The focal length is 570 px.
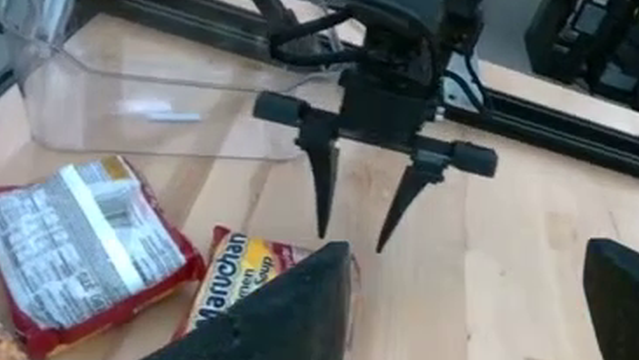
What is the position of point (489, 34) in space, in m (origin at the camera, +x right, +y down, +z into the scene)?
(0.871, -0.747, 2.775)

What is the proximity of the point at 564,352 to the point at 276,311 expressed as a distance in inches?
16.91

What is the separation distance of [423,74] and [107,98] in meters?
0.240

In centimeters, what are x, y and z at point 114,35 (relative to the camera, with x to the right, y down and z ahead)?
(-20.7, -14.9, 61.7)

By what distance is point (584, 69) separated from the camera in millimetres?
2652

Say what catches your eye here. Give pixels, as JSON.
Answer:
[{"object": "orange-and-silver packet", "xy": [250, 285]}]

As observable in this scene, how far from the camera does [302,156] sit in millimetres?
542

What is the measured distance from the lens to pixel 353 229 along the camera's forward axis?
0.485m

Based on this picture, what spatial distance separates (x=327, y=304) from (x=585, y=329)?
44.8 centimetres

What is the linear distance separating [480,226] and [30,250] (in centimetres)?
35.9

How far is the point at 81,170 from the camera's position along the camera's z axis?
41.7 cm

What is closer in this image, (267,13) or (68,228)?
(68,228)

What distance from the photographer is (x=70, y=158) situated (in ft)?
1.574

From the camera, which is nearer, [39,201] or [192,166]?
[39,201]

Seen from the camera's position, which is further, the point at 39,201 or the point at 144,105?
the point at 144,105

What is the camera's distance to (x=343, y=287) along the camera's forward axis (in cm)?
9.5

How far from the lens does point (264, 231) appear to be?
1.524 feet

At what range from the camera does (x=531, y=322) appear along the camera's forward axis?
450 millimetres
